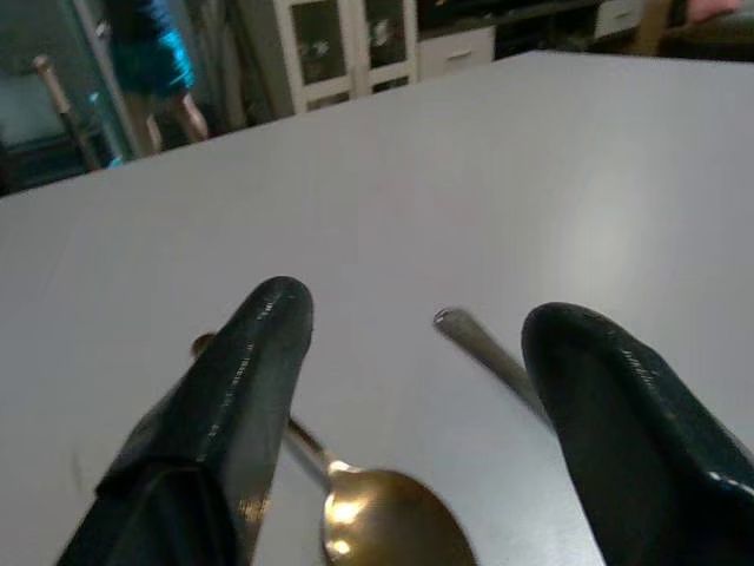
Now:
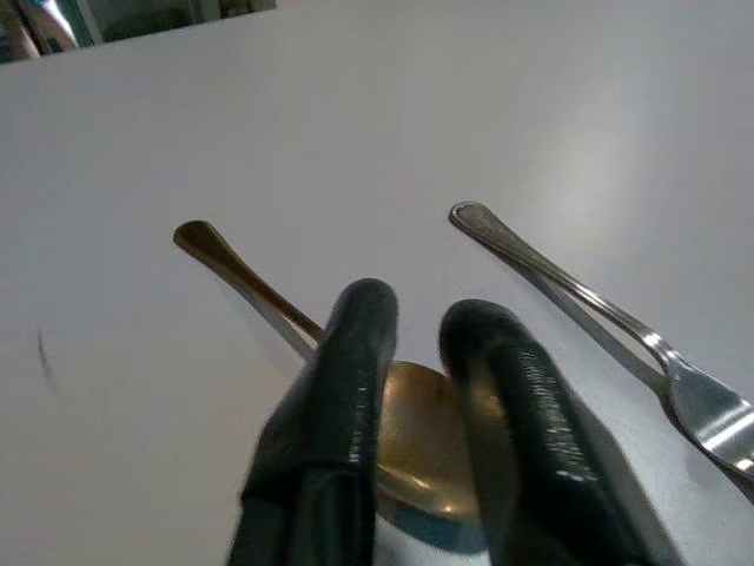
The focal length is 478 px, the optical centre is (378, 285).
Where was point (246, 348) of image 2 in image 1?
hidden
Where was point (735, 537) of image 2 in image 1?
out of view
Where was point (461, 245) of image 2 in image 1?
[446, 353]
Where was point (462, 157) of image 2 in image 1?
[450, 265]
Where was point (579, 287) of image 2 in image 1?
hidden
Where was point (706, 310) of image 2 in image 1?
hidden
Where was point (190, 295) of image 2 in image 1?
hidden
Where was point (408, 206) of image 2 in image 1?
[399, 316]
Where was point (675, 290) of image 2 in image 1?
hidden
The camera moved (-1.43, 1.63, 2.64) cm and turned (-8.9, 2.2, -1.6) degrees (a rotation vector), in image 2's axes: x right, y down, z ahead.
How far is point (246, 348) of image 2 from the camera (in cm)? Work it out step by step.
Same point in image 1: hidden, so can't triangulate
Depth ~ 18.5 cm
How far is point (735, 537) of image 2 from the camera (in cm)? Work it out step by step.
Same point in image 1: out of view, so can't triangulate
Depth ~ 13.0 cm
